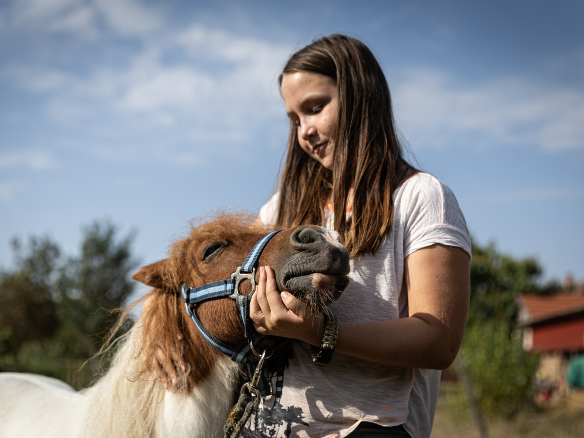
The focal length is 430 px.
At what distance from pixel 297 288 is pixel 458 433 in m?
9.17

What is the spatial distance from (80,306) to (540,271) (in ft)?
129

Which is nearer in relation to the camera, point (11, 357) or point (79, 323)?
point (11, 357)

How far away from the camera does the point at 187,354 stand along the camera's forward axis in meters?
1.74

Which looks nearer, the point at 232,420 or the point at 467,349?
the point at 232,420

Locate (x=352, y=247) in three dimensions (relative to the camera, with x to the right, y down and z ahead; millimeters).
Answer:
(244, 114, 1725)

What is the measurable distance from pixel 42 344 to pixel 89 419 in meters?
18.9

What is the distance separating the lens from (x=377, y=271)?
167cm

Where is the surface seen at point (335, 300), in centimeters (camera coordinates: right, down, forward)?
(15, 28, 147)

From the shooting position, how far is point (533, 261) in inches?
1575

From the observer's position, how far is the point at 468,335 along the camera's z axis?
1117cm

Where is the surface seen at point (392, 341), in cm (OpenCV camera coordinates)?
(33, 40, 140)

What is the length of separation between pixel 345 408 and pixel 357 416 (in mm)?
45

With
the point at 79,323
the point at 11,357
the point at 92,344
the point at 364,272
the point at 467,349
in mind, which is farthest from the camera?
the point at 79,323

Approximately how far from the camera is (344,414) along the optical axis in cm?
148

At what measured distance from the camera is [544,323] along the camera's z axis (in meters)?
24.6

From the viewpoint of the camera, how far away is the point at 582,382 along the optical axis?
12.8 m

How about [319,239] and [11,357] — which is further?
[11,357]

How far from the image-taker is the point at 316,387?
5.14 ft

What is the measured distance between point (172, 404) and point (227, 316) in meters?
0.40

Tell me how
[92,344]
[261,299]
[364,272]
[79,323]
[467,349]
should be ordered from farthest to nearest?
[79,323], [467,349], [92,344], [364,272], [261,299]

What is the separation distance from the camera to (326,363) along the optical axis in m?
1.41

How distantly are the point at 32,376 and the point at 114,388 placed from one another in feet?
4.54
